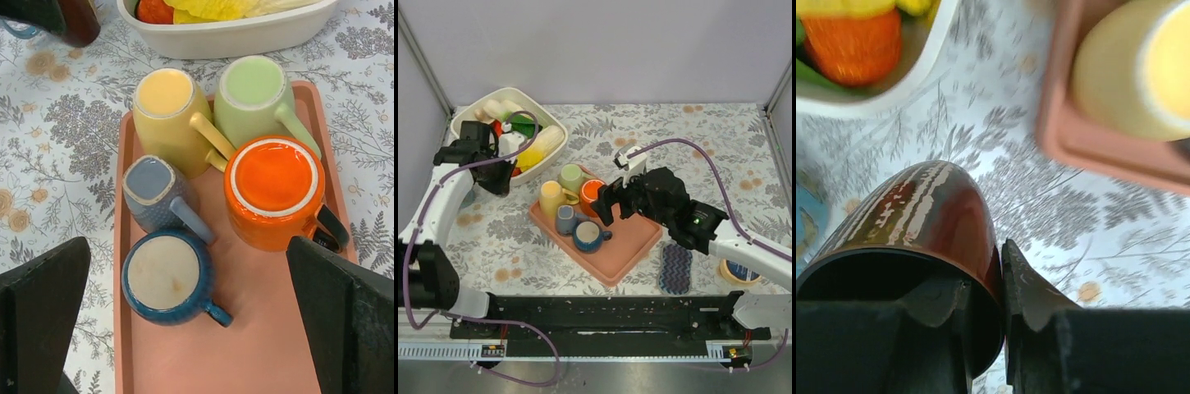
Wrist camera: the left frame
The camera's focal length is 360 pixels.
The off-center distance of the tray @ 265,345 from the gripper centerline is 7.1 centimeters right.
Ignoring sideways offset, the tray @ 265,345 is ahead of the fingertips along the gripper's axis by 2.6 centimeters.
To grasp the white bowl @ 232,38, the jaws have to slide right.
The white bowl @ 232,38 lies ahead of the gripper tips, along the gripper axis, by 32.2 centimeters.
